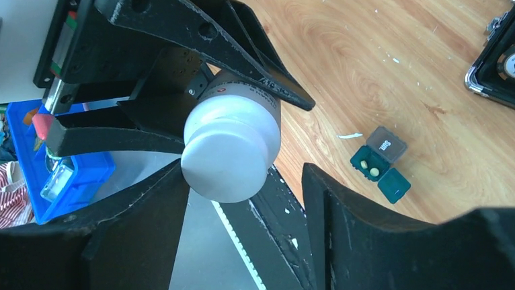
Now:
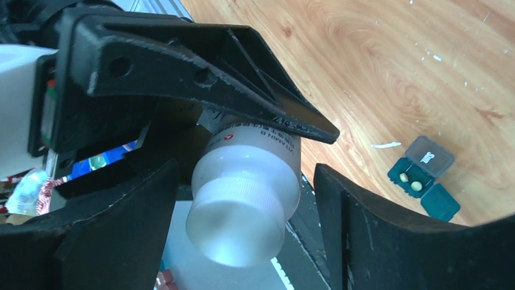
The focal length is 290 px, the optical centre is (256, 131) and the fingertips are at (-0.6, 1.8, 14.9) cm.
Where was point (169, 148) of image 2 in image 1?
[162, 105]
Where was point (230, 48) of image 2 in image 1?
[228, 16]
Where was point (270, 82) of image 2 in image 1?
[258, 52]
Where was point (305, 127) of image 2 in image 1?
[287, 91]
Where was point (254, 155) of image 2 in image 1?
[245, 105]
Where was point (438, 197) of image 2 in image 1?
[392, 180]
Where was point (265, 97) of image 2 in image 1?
[255, 60]
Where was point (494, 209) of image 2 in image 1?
[437, 191]
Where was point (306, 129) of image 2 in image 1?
[288, 93]
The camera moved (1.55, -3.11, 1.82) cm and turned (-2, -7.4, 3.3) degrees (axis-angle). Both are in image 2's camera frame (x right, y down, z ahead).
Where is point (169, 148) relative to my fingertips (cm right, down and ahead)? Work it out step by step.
Match in image 1: (162, 105)
Lens distortion: small
With the camera's turn undone = (162, 105) rotated by (2, 7.4, -3.3) degrees = (200, 100)
Shift in y = 100 - 148 = -48 px
Pixels from centre = 100 - 131 = -31 px
Depth = (focal length * move down - pixels from centre * move ahead) / shift = (290 * (-3.11) - (-31) * 1.82) / (-48) = (-901.9 - (-56.42)) / (-48) = -845.48 / (-48) = 17.6 cm
Right of the camera = (x - centre x) * depth / focal length = (169 - 256) * 17.6 / 290 = -5.3 cm
Down from the camera = (y - centre y) * depth / focal length = (148 - 131) * 17.6 / 290 = 1.0 cm
Offset = (right, down, depth) - fingertips = (-5.3, 1.0, 17.6) - (-0.6, 1.8, 14.9) = (-4.7, -0.8, 2.7) cm
Is that point where the fingertips would close? no
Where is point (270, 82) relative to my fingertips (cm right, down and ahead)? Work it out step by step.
Match in image 1: (258, 52)
Lens distortion: small
With the camera's turn undone = (258, 52) rotated by (2, 7.4, -3.3) degrees = (291, 39)
Shift in y = 39 - 82 = -43 px
Pixels from centre = 39 - 131 = -92 px
Depth = (focal length * move down - pixels from centre * move ahead) / shift = (290 * (-3.11) - (-92) * 1.82) / (-43) = (-901.9 - (-167.44)) / (-43) = -734.46 / (-43) = 17.1 cm
Right of the camera = (x - centre x) * depth / focal length = (270 - 256) * 17.1 / 290 = 0.8 cm
Down from the camera = (y - centre y) * depth / focal length = (82 - 131) * 17.1 / 290 = -2.9 cm
Offset = (right, down, depth) - fingertips = (0.8, -2.9, 17.1) - (-0.6, 1.8, 14.9) = (1.4, -4.7, 2.2) cm
Is that point where the fingertips would close? no
